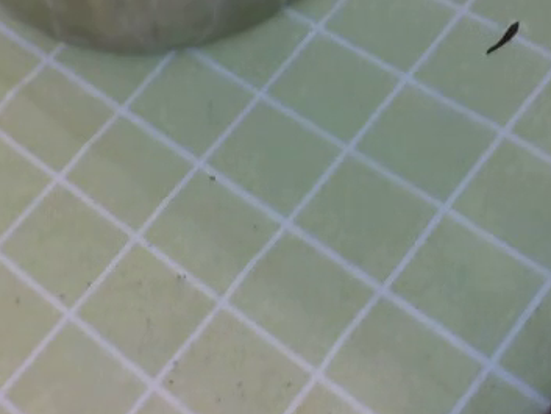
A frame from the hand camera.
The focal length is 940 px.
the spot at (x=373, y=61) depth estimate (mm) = 400
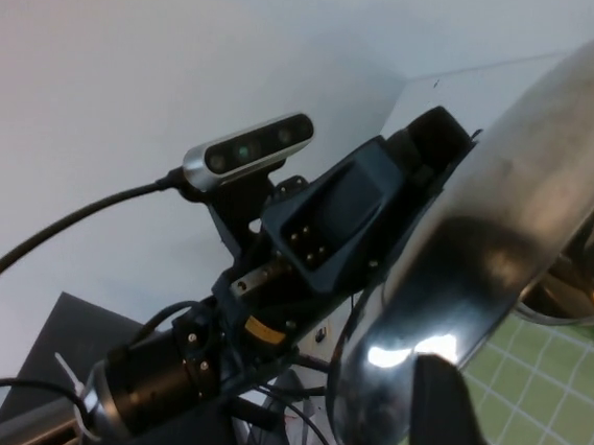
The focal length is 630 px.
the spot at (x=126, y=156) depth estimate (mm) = 1064
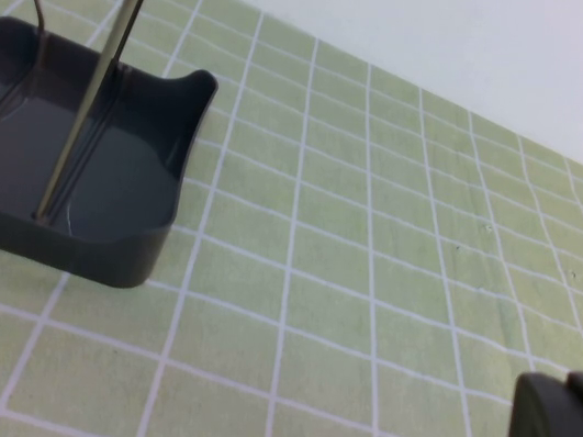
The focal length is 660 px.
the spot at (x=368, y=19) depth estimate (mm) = 517
